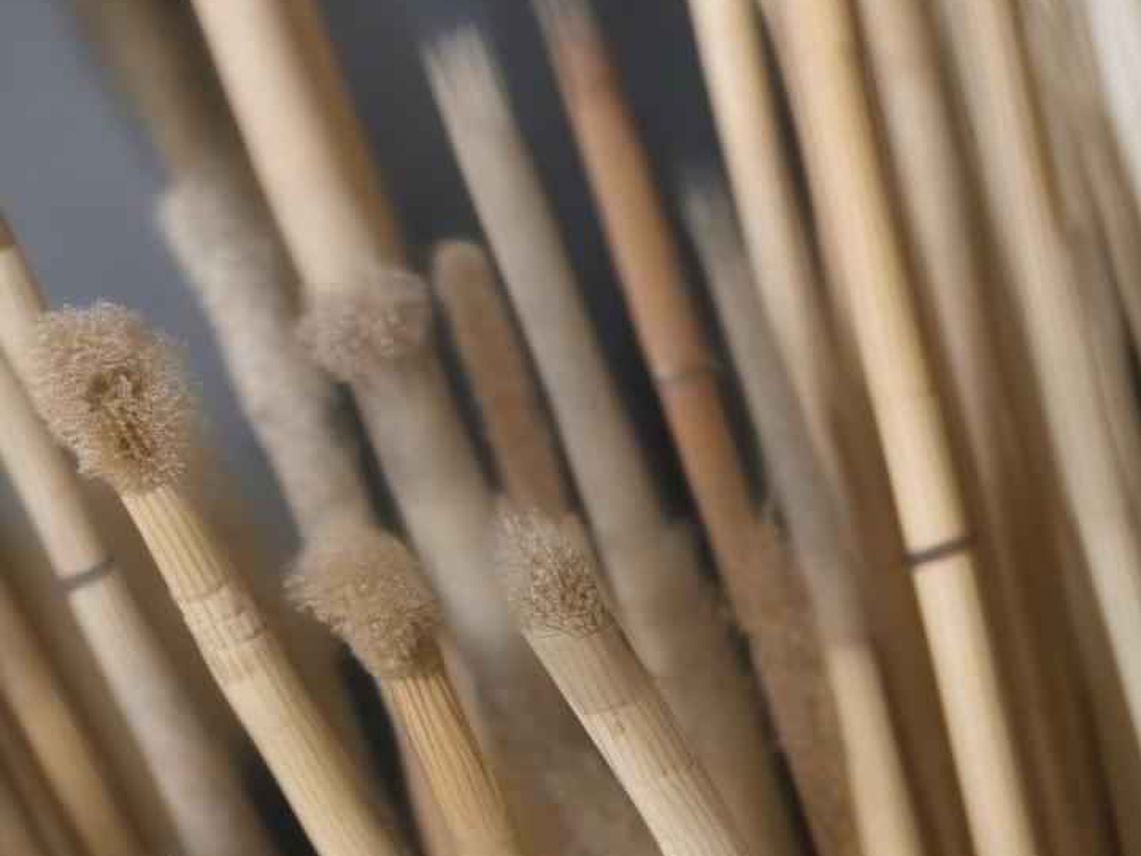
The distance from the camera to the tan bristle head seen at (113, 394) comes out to 26.3 centimetres.
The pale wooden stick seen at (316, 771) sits 28.5 centimetres from the camera.
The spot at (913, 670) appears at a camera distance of 33.1 centimetres.
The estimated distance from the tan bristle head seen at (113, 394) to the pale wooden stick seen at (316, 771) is 5.0 centimetres.
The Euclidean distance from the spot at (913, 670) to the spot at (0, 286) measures 12.7 centimetres.
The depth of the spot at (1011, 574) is 33.0 centimetres.
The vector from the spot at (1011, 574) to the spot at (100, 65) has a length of 13.5 centimetres.
